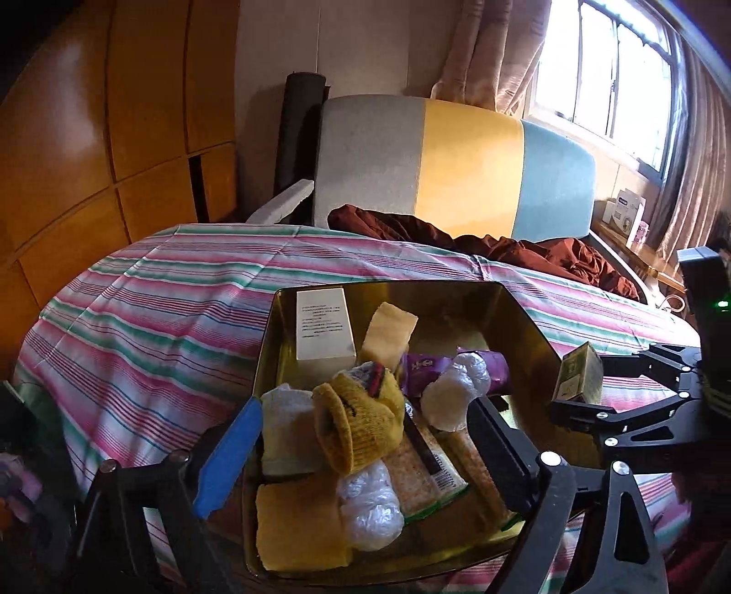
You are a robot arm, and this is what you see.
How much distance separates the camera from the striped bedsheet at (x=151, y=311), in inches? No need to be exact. around 13 inches
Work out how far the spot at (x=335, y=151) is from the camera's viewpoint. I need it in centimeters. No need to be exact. around 88 centimeters
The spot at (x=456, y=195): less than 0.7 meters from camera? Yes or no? no
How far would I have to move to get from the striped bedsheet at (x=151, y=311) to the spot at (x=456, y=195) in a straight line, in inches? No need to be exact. around 38 inches
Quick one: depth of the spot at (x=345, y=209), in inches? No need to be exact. around 22 inches
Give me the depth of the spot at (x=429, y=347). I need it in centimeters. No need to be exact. around 31 centimeters
